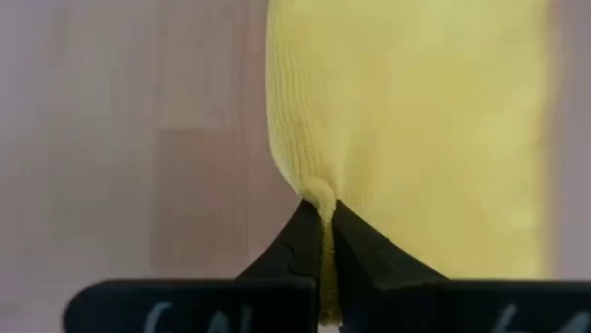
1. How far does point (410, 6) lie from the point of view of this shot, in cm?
The distance between the lens and point (410, 6) is 15.6 cm.
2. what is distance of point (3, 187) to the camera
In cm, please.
The range from the camera to point (3, 187) is 14.5 cm.
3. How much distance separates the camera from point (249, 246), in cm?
The camera is separated from point (249, 246) by 15.0 cm.
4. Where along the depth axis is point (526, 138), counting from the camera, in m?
Point (526, 138) has a depth from the camera of 0.159 m.
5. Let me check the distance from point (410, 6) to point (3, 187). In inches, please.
The distance separating point (410, 6) and point (3, 187) is roughly 8.4 in.
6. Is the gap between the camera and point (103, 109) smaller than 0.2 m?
Yes.
